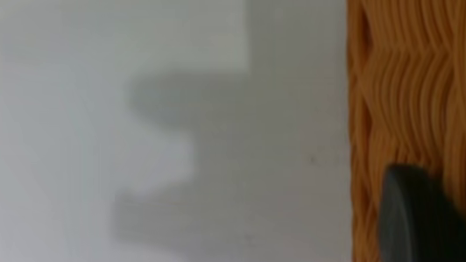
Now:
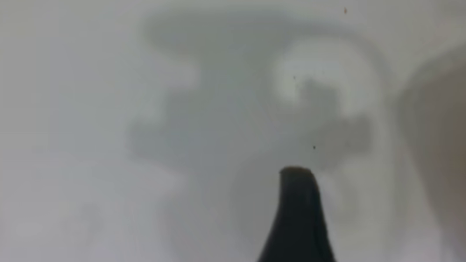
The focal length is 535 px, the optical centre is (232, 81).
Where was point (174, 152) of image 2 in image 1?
out of view
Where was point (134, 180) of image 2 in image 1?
out of view
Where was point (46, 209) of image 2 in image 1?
out of view
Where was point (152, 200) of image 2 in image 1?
out of view
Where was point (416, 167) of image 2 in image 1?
out of view
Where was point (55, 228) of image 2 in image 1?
out of view
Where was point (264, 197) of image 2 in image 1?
out of view
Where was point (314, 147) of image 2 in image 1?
out of view
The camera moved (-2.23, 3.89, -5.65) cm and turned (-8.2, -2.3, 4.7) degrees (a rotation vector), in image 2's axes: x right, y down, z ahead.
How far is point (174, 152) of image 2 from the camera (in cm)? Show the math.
Match in image 1: out of view, so can't triangulate
Estimated depth ≈ 37.1 cm
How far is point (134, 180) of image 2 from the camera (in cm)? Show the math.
Match in image 1: out of view, so can't triangulate
Estimated depth ≈ 37.2 cm
